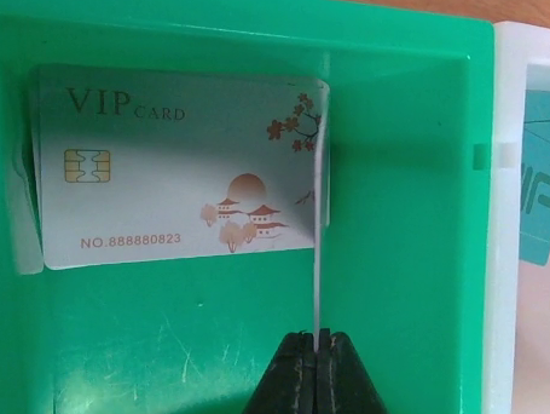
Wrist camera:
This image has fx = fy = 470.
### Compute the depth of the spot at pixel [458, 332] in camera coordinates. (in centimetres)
13 cm

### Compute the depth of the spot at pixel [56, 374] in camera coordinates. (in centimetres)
16 cm

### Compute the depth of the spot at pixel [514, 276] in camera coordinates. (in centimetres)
13 cm

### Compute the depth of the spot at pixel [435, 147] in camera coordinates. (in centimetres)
13 cm

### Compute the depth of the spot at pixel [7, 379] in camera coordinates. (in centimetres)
8 cm

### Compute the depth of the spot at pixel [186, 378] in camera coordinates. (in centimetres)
18 cm

